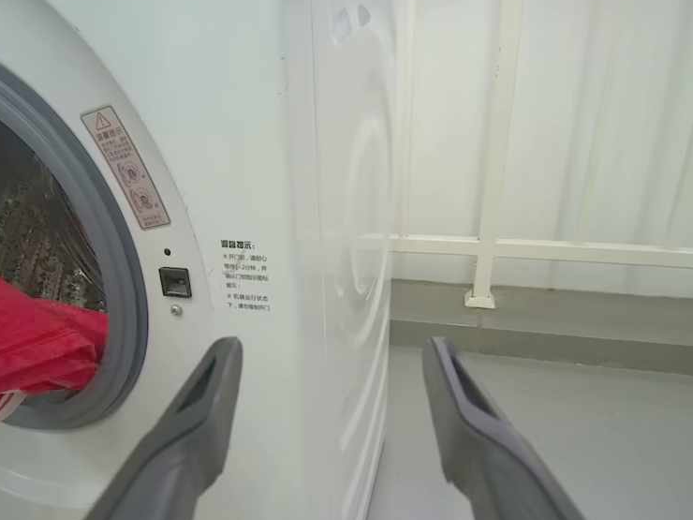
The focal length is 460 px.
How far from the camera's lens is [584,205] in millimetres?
1058

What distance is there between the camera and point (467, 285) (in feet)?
3.89

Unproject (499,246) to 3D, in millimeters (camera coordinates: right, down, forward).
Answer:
(342, -30, 1060)

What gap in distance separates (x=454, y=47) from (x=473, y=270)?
0.51 meters

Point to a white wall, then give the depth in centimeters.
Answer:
(544, 80), 99.9 centimeters

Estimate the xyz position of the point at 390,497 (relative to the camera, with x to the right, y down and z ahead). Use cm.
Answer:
(6.5, 36.2, 69.4)

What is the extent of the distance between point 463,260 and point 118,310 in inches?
37.11

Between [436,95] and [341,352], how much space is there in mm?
801

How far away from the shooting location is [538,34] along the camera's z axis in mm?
972

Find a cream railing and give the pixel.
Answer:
(657, 256)

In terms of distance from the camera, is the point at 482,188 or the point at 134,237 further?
the point at 482,188

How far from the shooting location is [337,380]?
387 millimetres

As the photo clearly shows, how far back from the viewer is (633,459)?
0.79 metres

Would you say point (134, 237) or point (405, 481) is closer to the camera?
point (134, 237)

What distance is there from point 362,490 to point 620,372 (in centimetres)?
75.6

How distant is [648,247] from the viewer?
1.03 m

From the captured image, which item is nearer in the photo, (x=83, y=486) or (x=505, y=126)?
(x=83, y=486)

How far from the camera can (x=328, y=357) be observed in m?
0.35

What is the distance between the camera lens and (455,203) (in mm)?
1099

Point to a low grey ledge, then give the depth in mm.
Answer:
(657,328), 1061 mm
